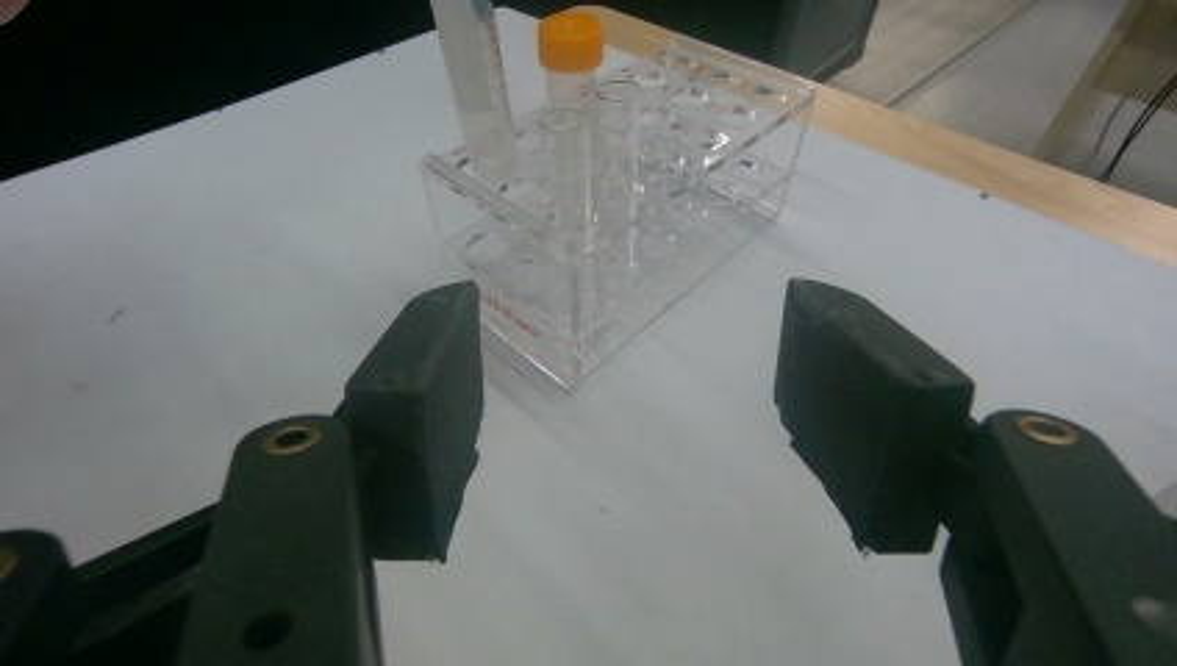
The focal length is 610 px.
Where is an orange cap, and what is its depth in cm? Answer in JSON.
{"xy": [570, 29], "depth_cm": 18.5}
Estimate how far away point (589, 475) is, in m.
0.218
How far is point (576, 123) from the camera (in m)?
0.197
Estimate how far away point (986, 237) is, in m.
0.309
